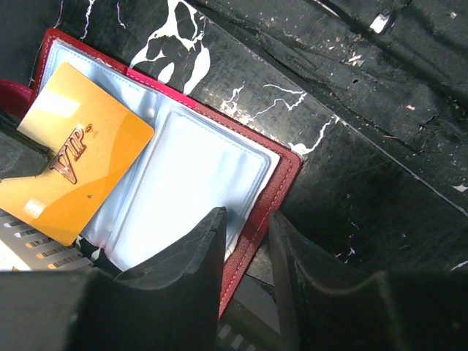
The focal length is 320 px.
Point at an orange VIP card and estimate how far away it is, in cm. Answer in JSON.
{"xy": [77, 121], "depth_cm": 15.7}
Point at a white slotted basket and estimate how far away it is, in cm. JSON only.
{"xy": [43, 254], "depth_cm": 17.6}
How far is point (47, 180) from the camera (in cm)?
16.3
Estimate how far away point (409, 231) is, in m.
0.13
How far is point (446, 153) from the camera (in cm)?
13.9
